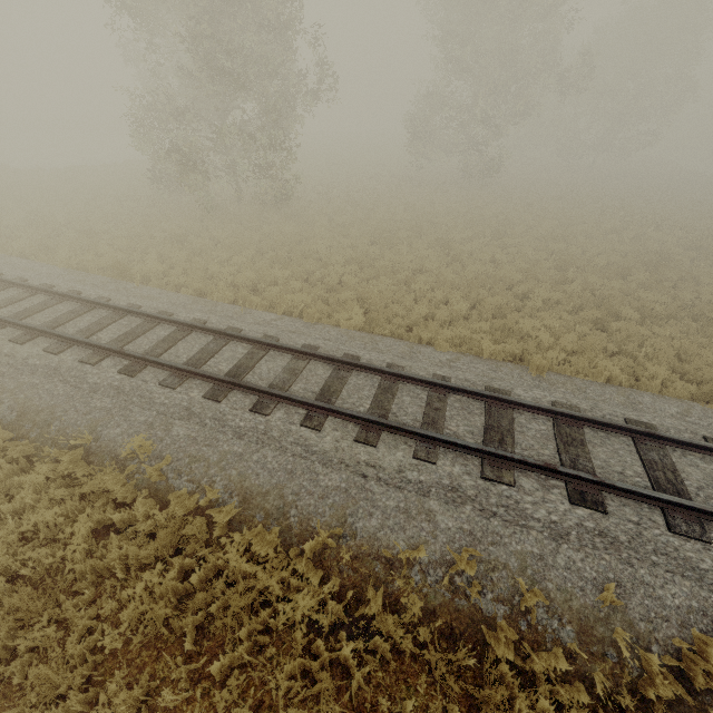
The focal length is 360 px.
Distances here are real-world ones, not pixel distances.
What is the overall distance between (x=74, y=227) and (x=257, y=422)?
51.4ft

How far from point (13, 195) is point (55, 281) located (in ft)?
44.4

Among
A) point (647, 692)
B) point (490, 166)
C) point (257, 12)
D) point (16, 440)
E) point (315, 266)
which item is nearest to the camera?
point (647, 692)

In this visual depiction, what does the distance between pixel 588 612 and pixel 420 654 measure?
2356mm

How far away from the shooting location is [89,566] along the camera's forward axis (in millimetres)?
5008

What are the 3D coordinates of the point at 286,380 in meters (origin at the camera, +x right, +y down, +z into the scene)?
(-1.51, 0.52, 7.71)

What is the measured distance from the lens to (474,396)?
7547 millimetres

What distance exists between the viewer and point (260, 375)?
788 centimetres

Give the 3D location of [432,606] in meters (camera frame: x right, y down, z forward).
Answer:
(1.04, 3.42, 4.88)

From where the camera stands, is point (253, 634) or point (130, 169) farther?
point (130, 169)

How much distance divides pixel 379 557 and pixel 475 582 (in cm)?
134

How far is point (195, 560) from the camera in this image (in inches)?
206

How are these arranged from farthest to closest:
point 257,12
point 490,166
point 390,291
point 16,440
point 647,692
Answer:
1. point 490,166
2. point 257,12
3. point 390,291
4. point 16,440
5. point 647,692

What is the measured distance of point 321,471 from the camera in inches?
241

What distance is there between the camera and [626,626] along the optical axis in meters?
4.57

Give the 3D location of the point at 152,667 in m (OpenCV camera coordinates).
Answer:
(-2.52, 3.83, 4.39)

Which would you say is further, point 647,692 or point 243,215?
point 243,215

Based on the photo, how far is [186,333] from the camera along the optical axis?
8.98 meters

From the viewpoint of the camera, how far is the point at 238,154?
1730 cm

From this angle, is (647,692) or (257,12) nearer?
(647,692)

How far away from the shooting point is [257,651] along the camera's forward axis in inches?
180

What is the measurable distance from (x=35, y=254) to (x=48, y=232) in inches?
85.5

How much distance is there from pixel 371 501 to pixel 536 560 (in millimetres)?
2484
